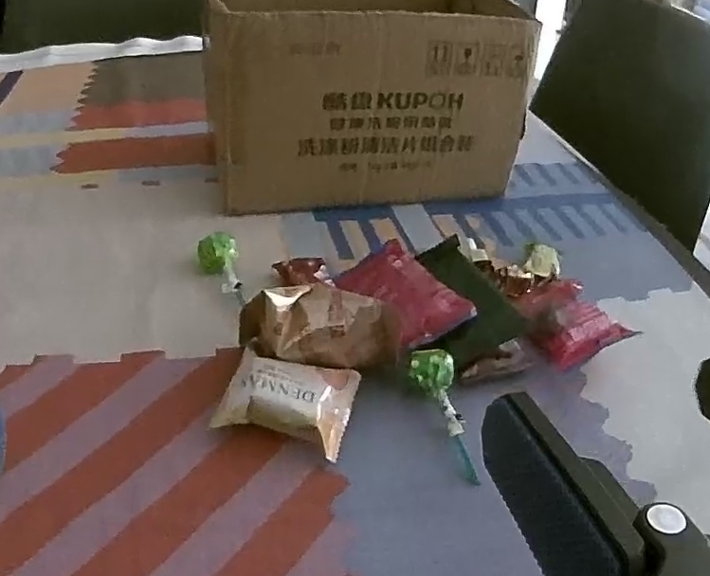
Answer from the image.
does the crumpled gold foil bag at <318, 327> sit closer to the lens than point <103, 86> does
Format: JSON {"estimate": true}
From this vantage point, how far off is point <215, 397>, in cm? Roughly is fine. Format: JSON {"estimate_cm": 29}
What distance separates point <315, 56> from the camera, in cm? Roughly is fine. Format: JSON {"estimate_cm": 35}
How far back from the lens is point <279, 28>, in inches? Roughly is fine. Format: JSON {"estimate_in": 13}
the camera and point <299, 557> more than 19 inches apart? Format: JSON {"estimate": false}
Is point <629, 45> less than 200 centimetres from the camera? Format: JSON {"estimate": true}
